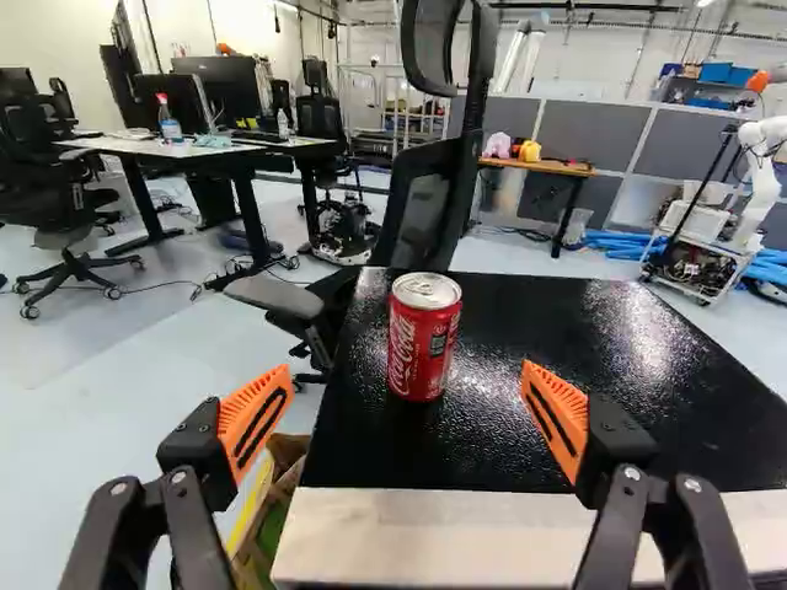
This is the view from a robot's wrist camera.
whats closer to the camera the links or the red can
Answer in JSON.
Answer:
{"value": "links"}
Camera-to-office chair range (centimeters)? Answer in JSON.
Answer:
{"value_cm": 62.2}
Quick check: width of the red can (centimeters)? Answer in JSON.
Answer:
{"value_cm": 5.3}
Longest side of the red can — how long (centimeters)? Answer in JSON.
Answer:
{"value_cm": 11.6}
